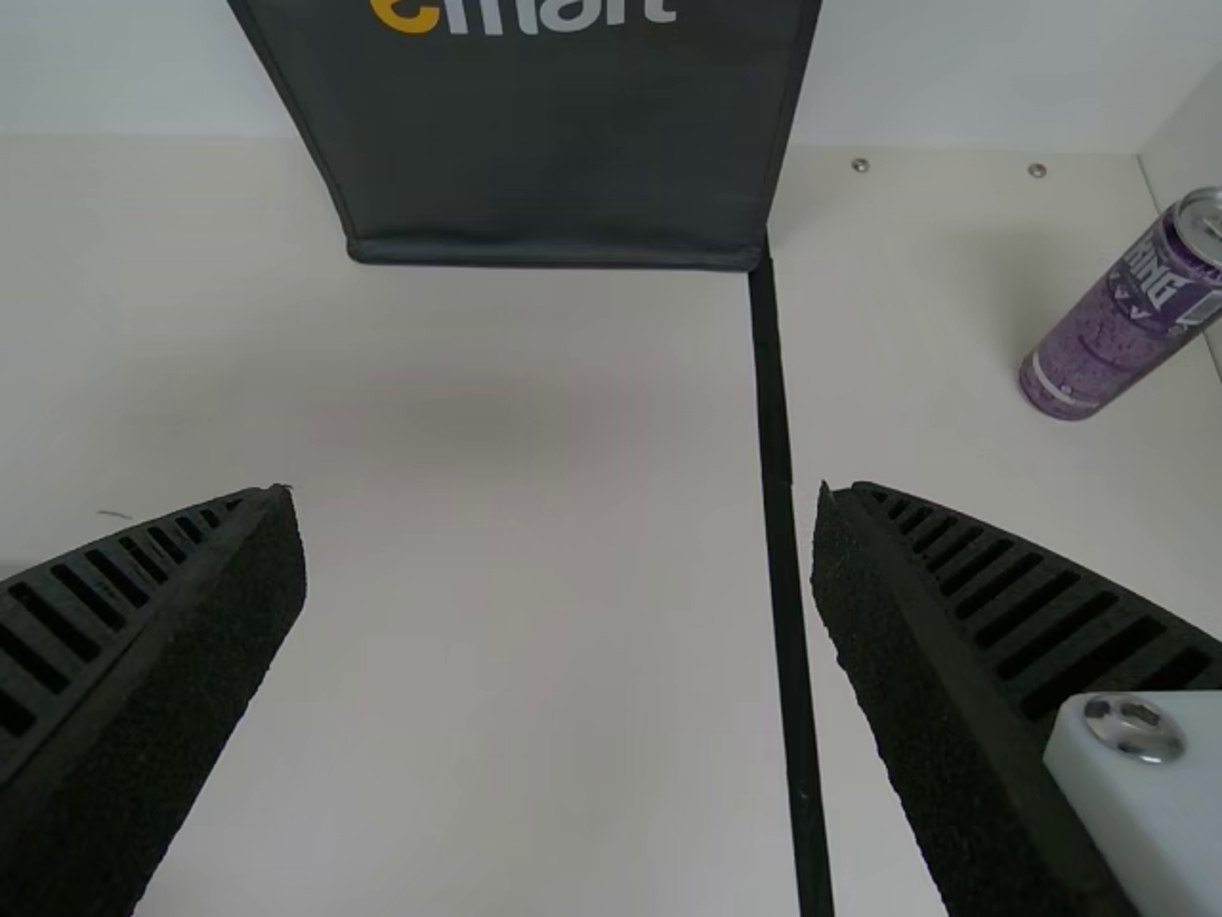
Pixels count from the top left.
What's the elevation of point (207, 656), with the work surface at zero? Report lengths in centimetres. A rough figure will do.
about 35 cm

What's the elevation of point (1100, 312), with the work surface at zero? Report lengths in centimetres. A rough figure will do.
about 9 cm

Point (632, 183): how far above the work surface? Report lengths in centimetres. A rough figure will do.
about 7 cm

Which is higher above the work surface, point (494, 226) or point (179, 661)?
point (179, 661)

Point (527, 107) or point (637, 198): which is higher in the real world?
point (527, 107)

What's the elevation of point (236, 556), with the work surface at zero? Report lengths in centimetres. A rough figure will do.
about 34 cm

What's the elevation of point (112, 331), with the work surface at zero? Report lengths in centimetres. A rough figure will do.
about 0 cm

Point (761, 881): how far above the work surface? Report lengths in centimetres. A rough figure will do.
about 0 cm

